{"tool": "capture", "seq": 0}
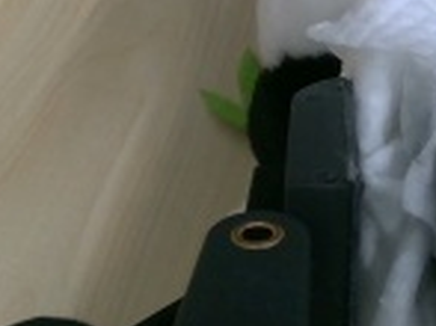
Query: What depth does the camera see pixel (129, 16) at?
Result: ~24 centimeters
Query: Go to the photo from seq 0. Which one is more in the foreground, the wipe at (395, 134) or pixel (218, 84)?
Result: The wipe at (395, 134)
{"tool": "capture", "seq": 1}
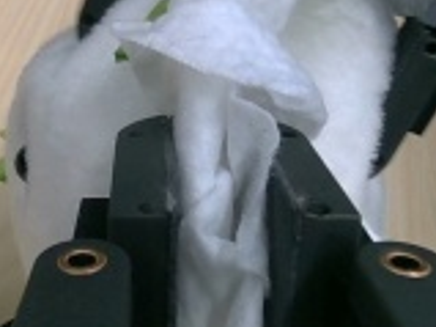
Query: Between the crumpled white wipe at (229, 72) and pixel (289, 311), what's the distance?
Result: ~3 centimeters
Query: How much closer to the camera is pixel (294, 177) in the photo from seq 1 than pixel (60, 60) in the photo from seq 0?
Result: 15 centimeters
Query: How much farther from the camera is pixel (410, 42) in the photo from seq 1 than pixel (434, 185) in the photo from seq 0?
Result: 5 centimeters
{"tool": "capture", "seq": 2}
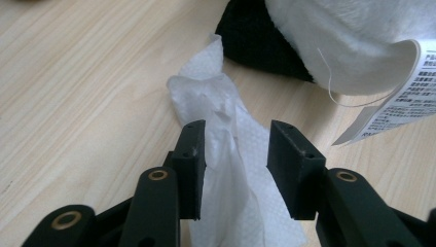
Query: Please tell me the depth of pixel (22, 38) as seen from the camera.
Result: ~17 centimeters
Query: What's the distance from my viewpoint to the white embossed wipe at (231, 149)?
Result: ~15 centimeters
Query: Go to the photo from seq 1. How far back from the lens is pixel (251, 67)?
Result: ~9 centimeters
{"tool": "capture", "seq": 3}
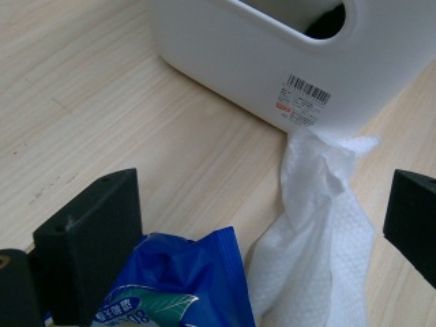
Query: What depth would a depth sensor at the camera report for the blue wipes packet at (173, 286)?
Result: ~11 centimeters
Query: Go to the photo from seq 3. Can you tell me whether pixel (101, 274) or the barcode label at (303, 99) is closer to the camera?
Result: Pixel (101, 274)
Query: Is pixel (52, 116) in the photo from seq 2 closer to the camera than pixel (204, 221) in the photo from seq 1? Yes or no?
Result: No
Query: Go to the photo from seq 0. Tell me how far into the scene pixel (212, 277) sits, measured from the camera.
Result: ~7 centimeters
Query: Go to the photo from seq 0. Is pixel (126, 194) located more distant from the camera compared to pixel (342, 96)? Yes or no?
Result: Yes
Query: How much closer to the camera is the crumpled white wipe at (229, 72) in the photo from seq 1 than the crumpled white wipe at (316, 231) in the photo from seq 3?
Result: 8 centimeters
